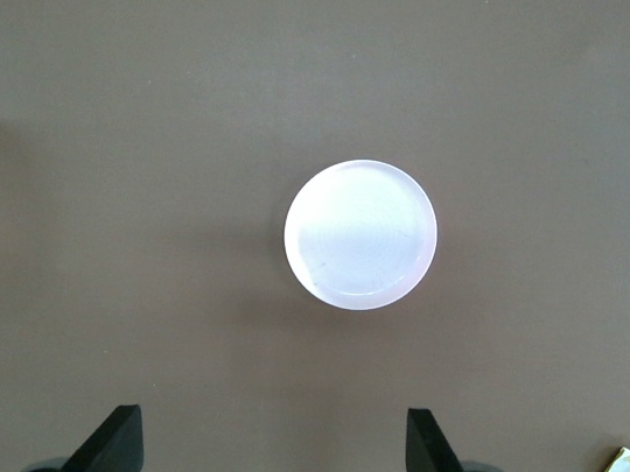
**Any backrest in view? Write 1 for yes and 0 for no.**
0

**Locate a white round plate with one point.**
(x=359, y=234)

